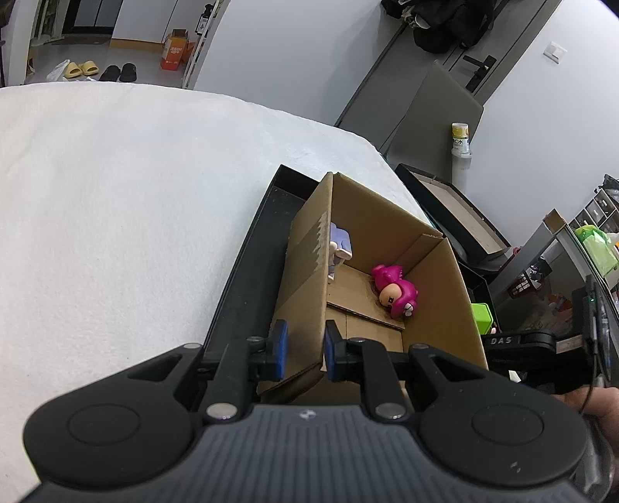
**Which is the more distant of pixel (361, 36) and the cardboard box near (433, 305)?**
Pixel (361, 36).

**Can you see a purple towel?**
No.

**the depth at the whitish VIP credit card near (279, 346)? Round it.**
I can't spot any whitish VIP credit card.

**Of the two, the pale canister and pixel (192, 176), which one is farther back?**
The pale canister.

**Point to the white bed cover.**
(116, 212)

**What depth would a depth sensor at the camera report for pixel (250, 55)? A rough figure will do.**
Approx. 1158 millimeters.

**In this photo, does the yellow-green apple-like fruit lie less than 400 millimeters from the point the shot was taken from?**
This image doesn't seem to have a yellow-green apple-like fruit in it.

